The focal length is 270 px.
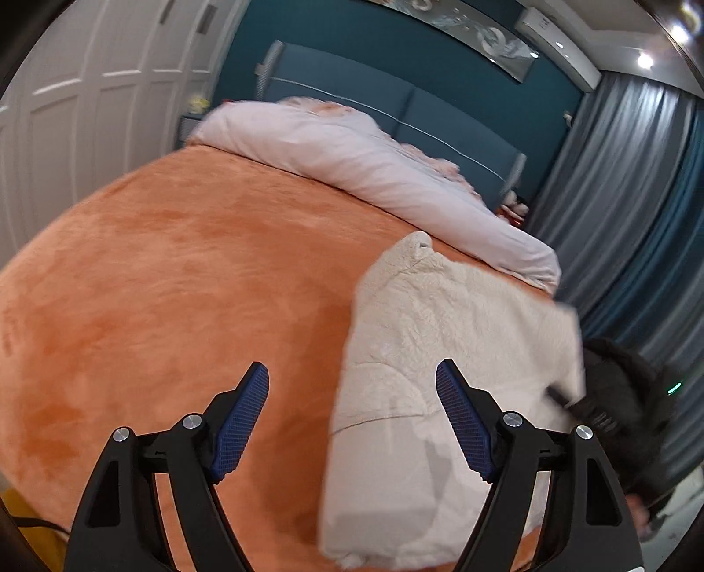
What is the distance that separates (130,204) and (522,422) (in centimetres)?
70.0

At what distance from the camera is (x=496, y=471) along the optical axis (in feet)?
0.193

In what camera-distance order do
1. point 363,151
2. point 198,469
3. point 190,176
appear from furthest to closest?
point 363,151
point 190,176
point 198,469

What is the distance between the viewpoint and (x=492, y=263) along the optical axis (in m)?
1.001

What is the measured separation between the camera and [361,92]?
54.77 inches

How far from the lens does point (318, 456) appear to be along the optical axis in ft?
0.896

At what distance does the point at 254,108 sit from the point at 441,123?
50.63 inches

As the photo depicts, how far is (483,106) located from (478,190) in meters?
0.675

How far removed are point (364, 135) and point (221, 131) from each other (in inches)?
21.29

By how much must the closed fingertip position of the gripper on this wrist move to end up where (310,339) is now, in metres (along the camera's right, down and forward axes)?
(-0.064, 0.030, 0.269)

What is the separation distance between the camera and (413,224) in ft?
3.085

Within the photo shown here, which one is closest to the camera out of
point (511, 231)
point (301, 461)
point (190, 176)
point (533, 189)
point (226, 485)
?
point (226, 485)

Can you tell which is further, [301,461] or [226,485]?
[301,461]

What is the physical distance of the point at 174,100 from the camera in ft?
3.600

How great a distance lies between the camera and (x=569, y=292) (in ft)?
4.595

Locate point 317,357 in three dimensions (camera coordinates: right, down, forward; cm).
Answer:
(-5.2, 8.9, 37.9)

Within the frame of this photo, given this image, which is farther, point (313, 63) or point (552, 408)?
point (313, 63)

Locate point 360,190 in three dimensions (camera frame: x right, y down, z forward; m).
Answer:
(0.021, -0.366, 0.905)

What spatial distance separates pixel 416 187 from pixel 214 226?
67.8 cm

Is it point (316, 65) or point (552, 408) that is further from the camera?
point (316, 65)

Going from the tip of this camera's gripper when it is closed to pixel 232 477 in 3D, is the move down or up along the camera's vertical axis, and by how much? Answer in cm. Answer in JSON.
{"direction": "down", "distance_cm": 15.3}

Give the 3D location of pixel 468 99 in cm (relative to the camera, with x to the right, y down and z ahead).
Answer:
(81.4, -139.6, 143.9)

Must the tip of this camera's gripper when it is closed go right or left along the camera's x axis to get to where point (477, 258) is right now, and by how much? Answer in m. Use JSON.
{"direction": "right", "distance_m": 0.485}

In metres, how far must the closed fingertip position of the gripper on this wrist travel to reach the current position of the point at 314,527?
0.225

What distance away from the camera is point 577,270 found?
1.359 meters

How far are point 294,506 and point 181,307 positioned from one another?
300 millimetres

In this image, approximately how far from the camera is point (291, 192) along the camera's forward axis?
0.768 m
